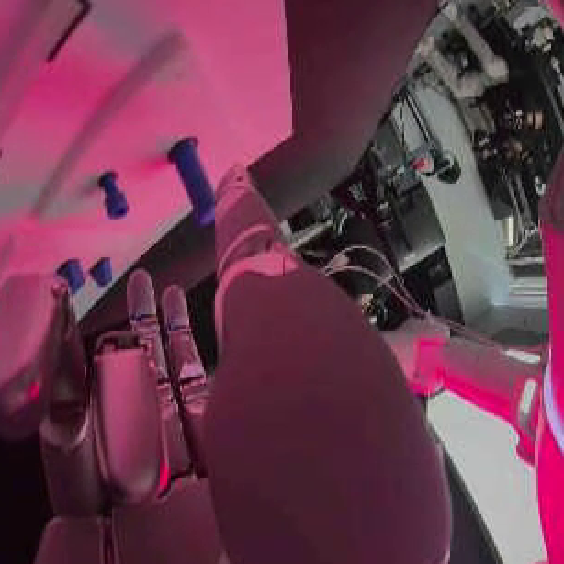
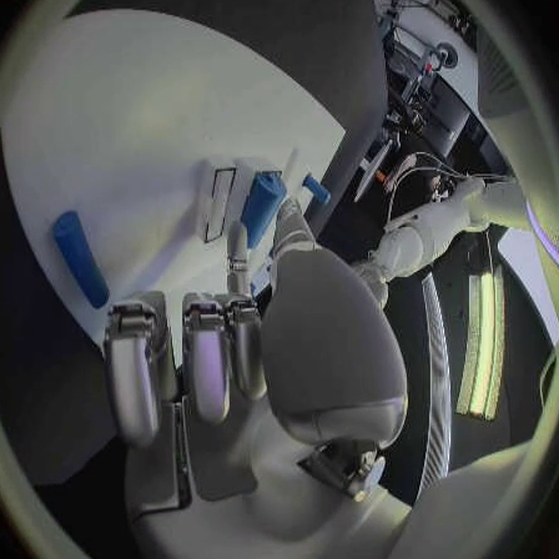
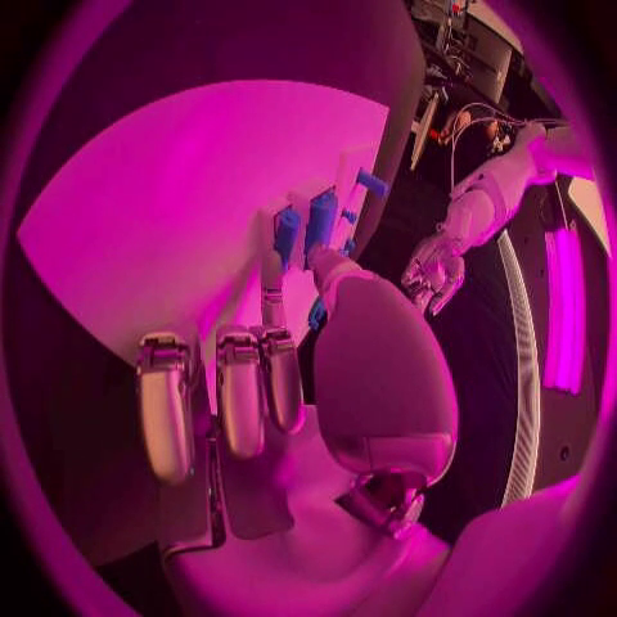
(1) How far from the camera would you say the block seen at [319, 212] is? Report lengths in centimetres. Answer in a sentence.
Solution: It's about 12.9 centimeters away.
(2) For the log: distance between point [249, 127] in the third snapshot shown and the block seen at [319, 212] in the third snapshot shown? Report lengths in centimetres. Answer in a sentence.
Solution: That's roughly 7.3 centimeters.
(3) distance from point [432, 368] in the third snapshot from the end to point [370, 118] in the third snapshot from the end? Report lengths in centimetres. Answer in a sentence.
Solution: My estimate is 38.8 centimeters.
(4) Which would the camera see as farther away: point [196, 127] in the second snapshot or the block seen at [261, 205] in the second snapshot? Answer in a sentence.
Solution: The block seen at [261, 205] in the second snapshot is the more distant one.
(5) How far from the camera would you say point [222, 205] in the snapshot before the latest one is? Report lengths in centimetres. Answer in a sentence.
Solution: It's 12.2 centimeters away.
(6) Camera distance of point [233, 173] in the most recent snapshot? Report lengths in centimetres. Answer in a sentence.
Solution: The depth is 8.1 centimeters.
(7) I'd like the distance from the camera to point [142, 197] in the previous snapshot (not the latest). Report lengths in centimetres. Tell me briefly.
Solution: About 7.5 centimeters from the camera.
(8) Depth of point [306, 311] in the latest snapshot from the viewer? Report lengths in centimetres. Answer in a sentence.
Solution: Point [306, 311] in the latest snapshot sits about 33.0 centimeters away.
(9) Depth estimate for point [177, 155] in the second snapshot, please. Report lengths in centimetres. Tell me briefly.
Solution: About 7.8 centimeters from the camera.
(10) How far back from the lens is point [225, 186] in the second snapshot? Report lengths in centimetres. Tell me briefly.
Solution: 11.1 centimeters.
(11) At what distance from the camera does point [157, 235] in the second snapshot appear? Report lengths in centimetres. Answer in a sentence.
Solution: Its depth is about 9.9 centimeters.
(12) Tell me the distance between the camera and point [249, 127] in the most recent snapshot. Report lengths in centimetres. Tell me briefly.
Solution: About 7.2 centimeters.
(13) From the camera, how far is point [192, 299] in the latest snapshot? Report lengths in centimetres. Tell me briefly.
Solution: Maybe 9.7 centimeters.
